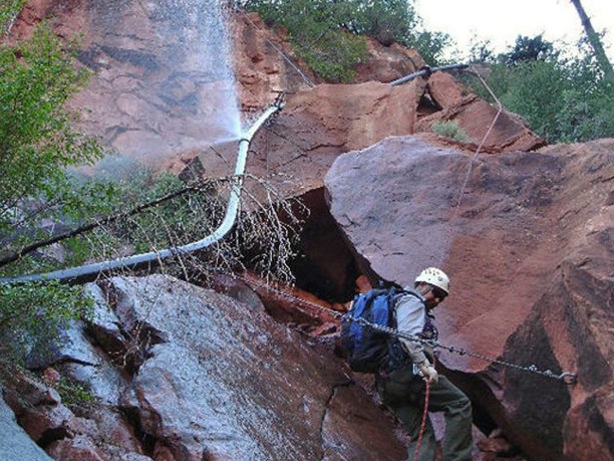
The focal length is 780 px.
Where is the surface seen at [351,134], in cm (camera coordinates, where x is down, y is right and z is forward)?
(-174, 80, 1408)

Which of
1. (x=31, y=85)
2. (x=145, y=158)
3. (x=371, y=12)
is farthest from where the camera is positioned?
(x=371, y=12)

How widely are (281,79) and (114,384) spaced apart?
36.6 feet

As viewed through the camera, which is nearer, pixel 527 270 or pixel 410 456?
pixel 410 456

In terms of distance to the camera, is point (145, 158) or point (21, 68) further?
point (145, 158)

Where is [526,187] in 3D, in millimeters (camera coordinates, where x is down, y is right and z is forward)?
(-473, 2405, 8625)

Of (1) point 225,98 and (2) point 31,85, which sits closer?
(2) point 31,85

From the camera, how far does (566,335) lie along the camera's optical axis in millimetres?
6401

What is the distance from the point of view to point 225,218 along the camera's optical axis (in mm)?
6632

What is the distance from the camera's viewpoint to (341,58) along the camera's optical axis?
59.5ft

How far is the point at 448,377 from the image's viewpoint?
756cm

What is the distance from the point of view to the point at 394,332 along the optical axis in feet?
20.1

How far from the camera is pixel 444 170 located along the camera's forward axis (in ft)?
29.9

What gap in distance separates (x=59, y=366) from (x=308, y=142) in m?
7.72

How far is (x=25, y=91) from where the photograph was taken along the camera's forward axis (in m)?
5.60

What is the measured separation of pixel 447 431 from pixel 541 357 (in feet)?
3.30

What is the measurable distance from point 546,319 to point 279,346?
9.78ft

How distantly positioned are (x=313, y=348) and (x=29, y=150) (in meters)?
4.38

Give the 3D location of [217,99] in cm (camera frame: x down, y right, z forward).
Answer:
(-272, -187, 1620)

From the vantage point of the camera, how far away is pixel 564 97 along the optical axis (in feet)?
51.7

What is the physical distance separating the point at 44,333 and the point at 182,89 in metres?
11.3

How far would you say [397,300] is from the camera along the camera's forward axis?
6.49m

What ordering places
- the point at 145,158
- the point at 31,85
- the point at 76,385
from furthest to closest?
the point at 145,158 → the point at 76,385 → the point at 31,85
